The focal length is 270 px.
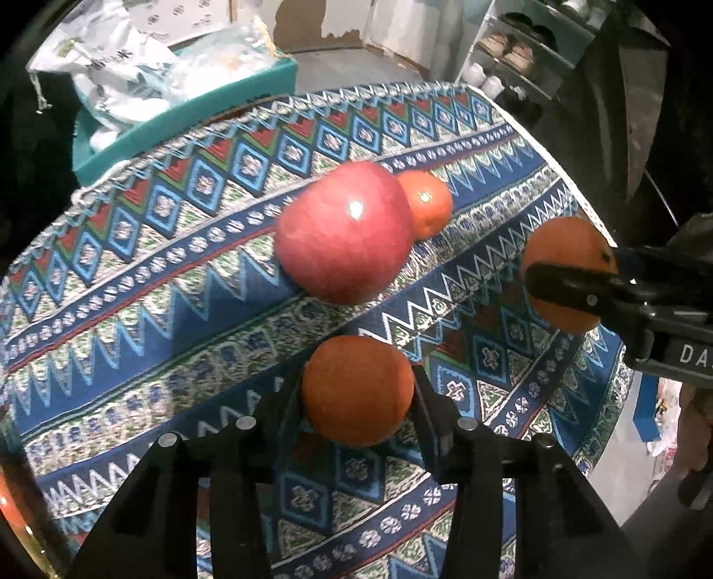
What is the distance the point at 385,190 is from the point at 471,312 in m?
0.106

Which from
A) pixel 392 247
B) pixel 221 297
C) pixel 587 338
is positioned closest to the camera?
pixel 392 247

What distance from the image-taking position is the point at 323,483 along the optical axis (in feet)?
0.395

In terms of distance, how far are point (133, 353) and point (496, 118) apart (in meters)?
0.428

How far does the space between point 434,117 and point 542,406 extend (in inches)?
11.44

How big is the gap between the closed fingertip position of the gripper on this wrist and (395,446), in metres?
0.052

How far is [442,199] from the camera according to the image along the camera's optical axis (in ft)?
0.529

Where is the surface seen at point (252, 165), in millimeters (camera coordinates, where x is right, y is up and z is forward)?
(-74, 98, 172)

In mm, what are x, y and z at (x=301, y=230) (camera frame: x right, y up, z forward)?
(-23, 30, 112)

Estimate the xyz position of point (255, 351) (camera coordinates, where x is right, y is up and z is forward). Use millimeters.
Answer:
(-55, -28, 142)

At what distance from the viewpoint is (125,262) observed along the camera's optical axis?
0.136 metres

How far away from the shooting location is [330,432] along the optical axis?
0.295 ft

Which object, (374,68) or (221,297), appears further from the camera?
(374,68)

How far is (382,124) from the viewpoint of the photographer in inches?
8.64

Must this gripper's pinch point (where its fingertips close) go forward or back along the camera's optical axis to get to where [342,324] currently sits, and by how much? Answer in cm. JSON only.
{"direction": "forward", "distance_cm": 2.8}

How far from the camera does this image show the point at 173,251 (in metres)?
0.148

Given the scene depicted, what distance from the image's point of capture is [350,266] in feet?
0.383

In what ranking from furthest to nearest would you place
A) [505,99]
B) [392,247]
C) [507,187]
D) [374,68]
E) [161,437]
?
[374,68]
[505,99]
[507,187]
[392,247]
[161,437]

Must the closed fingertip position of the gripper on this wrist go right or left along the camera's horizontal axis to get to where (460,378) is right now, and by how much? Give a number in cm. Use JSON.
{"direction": "right", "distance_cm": 6.6}

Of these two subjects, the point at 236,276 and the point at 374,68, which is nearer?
the point at 236,276

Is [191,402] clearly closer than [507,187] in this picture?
Yes

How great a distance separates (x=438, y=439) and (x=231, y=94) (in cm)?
41.3

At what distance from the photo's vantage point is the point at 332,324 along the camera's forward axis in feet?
0.515

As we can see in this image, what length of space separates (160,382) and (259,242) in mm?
106

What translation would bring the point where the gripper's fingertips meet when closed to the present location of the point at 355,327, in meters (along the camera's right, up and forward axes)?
(0.001, 0.019, 0.029)

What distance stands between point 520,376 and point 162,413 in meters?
0.225

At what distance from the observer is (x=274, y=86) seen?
0.294m
